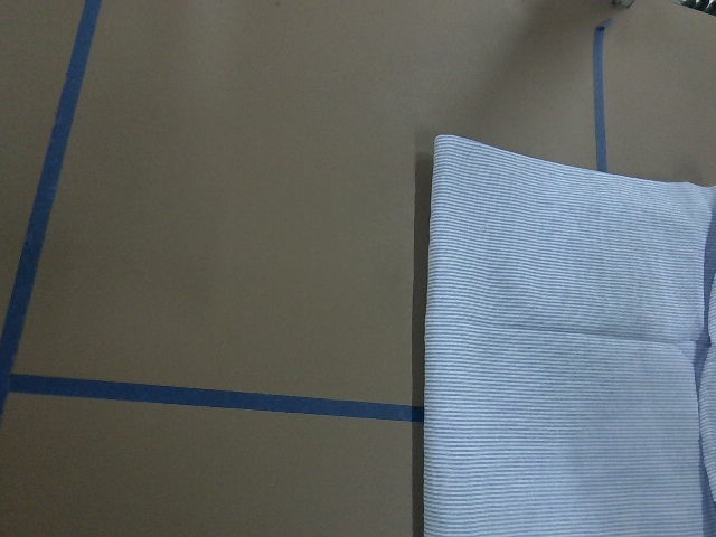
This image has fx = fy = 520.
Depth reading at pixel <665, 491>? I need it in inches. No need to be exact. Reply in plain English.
Depth: 14 inches.
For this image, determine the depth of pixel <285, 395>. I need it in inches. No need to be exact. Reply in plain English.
Approximately 13 inches.
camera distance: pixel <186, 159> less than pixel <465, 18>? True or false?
True.
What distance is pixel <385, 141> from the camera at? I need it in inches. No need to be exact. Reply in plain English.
Depth: 15 inches.
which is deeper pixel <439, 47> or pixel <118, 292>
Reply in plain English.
Pixel <439, 47> is further away.
